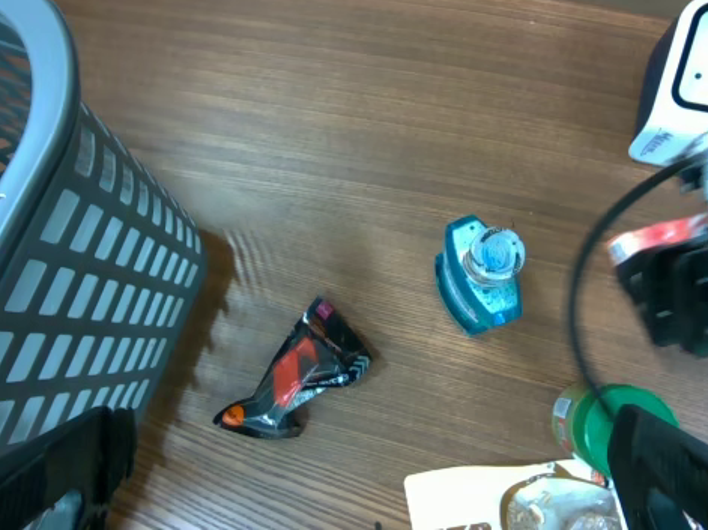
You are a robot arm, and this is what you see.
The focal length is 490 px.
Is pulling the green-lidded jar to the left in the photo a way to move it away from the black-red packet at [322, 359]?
no

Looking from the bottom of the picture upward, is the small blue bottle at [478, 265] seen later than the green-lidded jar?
yes

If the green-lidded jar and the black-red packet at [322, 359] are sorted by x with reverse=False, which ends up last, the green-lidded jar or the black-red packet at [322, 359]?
the green-lidded jar

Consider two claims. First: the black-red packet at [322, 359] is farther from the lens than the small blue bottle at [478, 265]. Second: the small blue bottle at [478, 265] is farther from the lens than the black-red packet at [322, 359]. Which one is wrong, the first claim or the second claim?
the second claim

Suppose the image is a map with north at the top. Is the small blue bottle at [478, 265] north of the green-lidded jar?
yes

